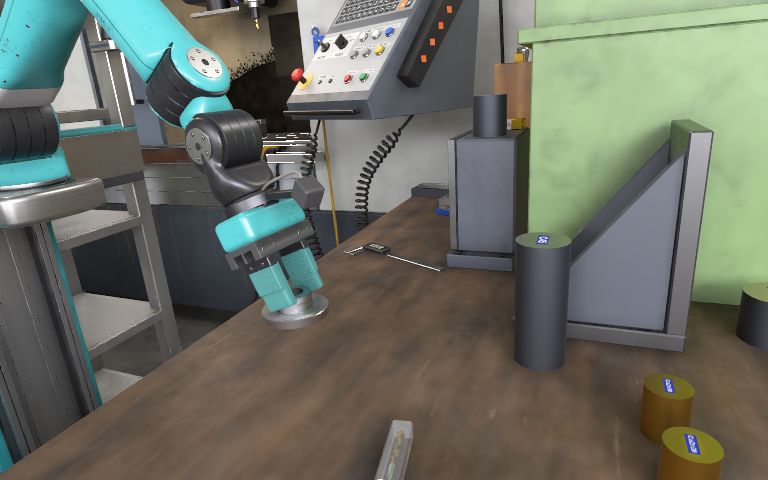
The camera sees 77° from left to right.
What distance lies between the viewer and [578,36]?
25.62 inches

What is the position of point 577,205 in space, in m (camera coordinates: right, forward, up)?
(0.287, 0.717, 0.051)

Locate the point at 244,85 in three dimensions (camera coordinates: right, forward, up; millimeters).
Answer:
(-1008, 3488, 1116)

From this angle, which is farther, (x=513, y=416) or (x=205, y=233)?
(x=205, y=233)

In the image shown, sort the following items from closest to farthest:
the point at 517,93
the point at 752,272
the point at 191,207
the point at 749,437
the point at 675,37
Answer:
the point at 749,437 < the point at 675,37 < the point at 752,272 < the point at 517,93 < the point at 191,207

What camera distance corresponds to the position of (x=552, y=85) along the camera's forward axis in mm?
681

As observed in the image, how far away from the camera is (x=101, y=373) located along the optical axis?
4.894ft

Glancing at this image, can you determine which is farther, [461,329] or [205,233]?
[205,233]

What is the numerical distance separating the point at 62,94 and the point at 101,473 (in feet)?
8.934

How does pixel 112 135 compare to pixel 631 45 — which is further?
pixel 112 135

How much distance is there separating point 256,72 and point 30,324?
2801 millimetres

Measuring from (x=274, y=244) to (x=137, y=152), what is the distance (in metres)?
0.758

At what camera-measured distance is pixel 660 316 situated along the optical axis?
1.892 ft

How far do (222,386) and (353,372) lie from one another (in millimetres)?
156

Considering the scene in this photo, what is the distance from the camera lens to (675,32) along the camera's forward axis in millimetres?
609

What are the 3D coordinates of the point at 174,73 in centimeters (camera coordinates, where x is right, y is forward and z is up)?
(-22.0, 50.7, 17.5)

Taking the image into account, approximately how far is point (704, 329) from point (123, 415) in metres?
0.711

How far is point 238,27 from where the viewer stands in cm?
337.5

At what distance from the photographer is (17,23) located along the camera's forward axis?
0.619 m

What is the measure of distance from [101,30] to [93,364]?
1.003 meters

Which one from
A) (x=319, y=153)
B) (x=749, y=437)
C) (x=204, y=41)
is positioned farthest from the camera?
(x=204, y=41)

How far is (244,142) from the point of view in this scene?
0.533 metres

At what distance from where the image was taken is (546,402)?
505 mm
